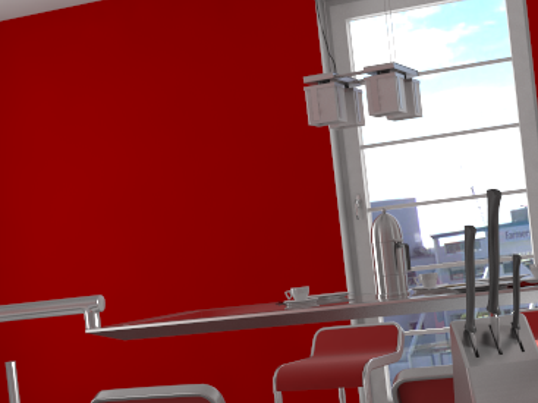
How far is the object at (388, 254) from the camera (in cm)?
420.8
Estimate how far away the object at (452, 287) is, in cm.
412.1
